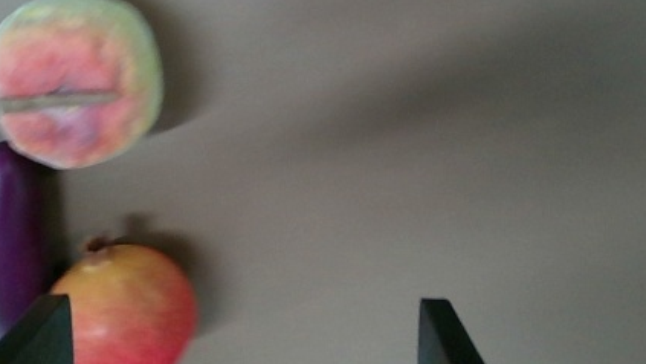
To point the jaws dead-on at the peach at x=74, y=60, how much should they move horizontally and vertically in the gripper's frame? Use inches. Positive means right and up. -3.1, 2.6
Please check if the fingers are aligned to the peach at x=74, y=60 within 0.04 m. No.
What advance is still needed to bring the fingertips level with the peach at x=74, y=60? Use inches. 3.6
